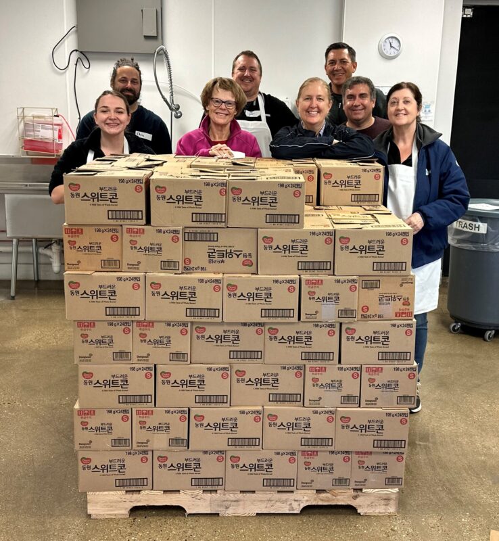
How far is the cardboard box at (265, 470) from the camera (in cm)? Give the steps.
Edge pixels: (225, 470), (296, 470)
Real size ≈ 24.7 cm
Size in the image = 296 - 225 = 71 px
Focal length ≈ 610 px
Depth = focal length × real size / size in the image = 610 × 24.7 / 71 = 212.2 cm
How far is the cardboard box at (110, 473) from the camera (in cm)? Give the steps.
Edge pixels: (77, 471), (152, 470)
Real size ≈ 25.7 cm
Size in the image = √((152 - 77)² + (471 - 470)²) = 75 px
Depth = focal length × real size / size in the image = 610 × 25.7 / 75 = 209.0 cm
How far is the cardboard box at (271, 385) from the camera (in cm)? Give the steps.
Edge pixels: (230, 385), (303, 385)
Real size ≈ 24.6 cm
Size in the image = 303 - 230 = 73 px
Depth = focal length × real size / size in the image = 610 × 24.6 / 73 = 205.6 cm
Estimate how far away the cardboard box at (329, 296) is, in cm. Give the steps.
Edge pixels: (300, 298), (358, 298)
Real size ≈ 18.9 cm
Size in the image = 358 - 300 = 58 px
Depth = focal length × real size / size in the image = 610 × 18.9 / 58 = 198.8 cm
